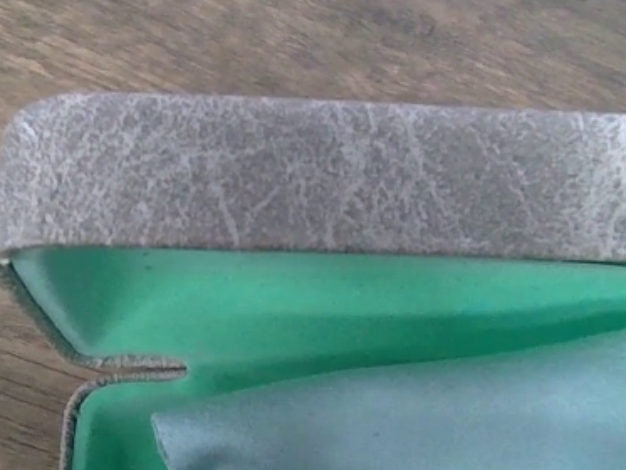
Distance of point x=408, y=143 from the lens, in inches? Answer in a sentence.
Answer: The camera is separated from point x=408, y=143 by 2.6 in.
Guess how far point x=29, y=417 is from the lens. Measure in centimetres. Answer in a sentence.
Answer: From the viewpoint of this photo, point x=29, y=417 is 12.3 cm away.
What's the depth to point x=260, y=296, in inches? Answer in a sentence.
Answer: Relative to the camera, point x=260, y=296 sits at a depth of 3.3 in.
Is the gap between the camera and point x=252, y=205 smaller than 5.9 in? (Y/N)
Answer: Y
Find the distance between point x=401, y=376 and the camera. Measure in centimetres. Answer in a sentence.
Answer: In this image, the depth of point x=401, y=376 is roughly 10.8 cm.
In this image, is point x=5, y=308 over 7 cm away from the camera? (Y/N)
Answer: Y
